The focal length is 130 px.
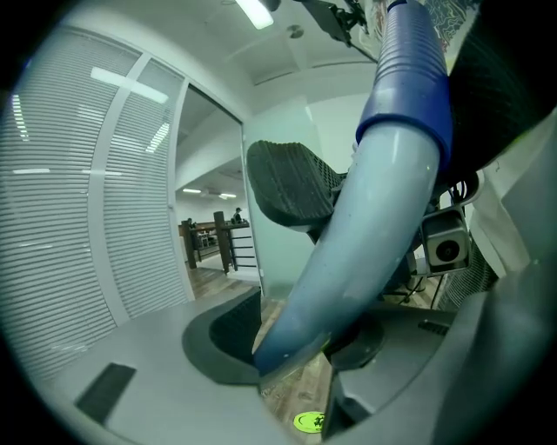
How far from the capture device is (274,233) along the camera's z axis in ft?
4.88

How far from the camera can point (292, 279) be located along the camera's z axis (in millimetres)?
1456

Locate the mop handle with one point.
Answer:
[365,226]

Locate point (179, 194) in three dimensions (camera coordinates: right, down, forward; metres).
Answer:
(-3.187, -0.893, 3.434)

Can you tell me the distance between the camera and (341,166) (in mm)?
1220

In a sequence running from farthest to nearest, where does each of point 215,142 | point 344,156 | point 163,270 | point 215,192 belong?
point 215,192 → point 215,142 → point 344,156 → point 163,270

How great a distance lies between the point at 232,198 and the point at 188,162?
2022 millimetres

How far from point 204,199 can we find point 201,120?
258.8 centimetres

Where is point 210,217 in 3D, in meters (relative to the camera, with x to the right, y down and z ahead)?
(-2.424, -0.172, 4.098)

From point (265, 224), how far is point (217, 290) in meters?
1.47

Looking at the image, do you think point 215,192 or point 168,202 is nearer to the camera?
point 168,202

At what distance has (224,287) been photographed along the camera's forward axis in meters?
2.00

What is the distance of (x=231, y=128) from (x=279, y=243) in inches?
93.05

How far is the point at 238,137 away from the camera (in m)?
2.09

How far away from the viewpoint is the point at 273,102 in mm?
1341

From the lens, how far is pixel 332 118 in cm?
117.3

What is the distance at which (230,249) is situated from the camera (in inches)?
99.18

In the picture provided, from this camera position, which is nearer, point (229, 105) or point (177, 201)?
point (229, 105)
